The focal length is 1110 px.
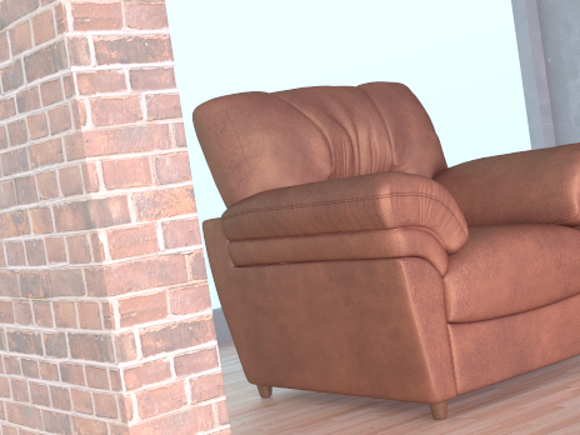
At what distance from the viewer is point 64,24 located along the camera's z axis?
1.97 metres

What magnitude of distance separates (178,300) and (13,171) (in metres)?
0.46

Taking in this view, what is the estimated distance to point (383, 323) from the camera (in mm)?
2740

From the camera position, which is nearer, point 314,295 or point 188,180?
point 188,180

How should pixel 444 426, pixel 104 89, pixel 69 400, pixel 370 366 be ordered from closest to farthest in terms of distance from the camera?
1. pixel 104 89
2. pixel 69 400
3. pixel 444 426
4. pixel 370 366

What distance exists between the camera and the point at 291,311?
120 inches

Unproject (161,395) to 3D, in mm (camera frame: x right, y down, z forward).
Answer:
(-229, 321, 2034)

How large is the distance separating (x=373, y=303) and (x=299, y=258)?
0.29 meters

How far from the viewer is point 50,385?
227 centimetres

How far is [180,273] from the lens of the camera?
2.07m

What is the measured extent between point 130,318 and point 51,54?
49cm

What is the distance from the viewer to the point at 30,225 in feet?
7.32

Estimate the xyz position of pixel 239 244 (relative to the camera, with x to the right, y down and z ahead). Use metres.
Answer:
(-0.14, 0.08, 3.17)

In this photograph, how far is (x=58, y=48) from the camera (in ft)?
6.59

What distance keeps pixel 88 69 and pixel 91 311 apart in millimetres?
434

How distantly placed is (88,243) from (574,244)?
147cm

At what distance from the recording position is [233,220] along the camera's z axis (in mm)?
3142

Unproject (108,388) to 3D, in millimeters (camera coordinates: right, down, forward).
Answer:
(-325, 308, 2044)

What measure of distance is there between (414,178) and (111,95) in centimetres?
91

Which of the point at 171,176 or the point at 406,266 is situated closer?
the point at 171,176

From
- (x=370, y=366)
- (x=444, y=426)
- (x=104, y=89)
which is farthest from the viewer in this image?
(x=370, y=366)

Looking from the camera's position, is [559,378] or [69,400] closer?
[69,400]

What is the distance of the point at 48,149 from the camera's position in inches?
83.0
